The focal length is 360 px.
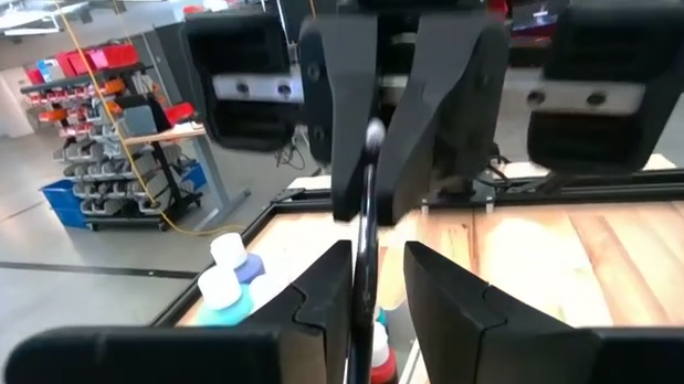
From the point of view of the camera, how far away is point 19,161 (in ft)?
16.323

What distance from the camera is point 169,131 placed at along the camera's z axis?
7.772 feet

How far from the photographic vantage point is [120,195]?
283.4 centimetres

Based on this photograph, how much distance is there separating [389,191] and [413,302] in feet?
0.105

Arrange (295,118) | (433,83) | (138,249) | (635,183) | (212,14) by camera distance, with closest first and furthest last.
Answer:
1. (433,83)
2. (212,14)
3. (295,118)
4. (635,183)
5. (138,249)

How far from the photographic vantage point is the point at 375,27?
0.406ft

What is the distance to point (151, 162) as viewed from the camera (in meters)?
2.781

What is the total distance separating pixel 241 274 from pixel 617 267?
0.432m

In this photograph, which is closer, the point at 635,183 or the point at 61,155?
the point at 635,183

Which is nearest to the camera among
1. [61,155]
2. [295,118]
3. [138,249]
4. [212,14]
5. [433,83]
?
[433,83]

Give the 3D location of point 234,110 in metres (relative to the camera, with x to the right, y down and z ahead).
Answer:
(-0.053, -0.040, 0.179)

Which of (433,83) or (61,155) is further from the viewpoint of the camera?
(61,155)

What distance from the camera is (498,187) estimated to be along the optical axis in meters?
0.611

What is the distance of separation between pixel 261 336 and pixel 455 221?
58.5 cm

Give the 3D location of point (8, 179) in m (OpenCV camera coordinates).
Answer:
(-4.592, -0.174, 4.956)

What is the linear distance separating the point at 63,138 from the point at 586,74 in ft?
12.045

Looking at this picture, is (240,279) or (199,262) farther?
(199,262)

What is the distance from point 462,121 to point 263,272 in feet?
0.829

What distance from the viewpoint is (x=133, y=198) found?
2.814 metres

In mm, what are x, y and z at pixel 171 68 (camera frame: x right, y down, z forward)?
(-2349, -1700, 4972)

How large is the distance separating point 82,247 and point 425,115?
11.492 feet

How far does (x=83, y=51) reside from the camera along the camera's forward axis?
2.357m

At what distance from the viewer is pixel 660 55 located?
11.9 centimetres
